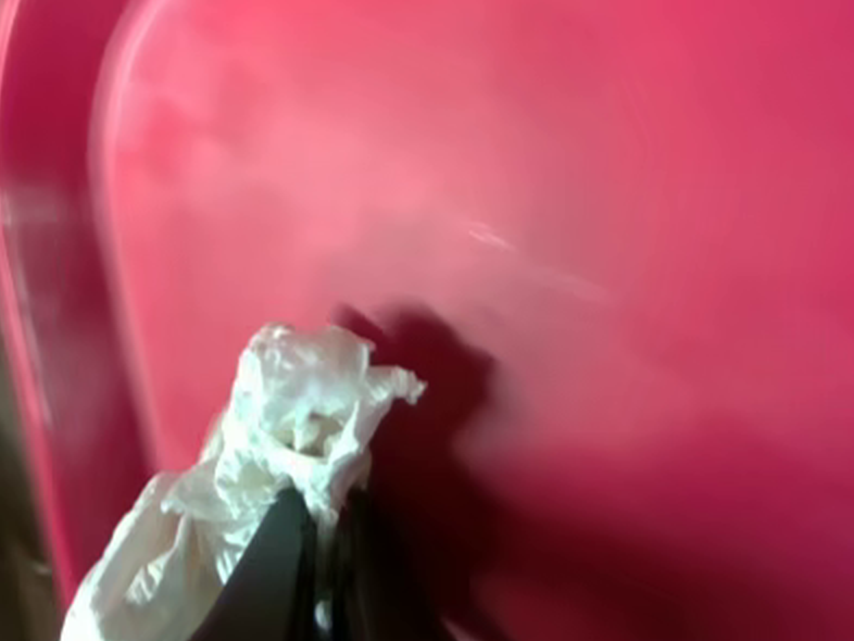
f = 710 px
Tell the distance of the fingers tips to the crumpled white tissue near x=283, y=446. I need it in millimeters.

19

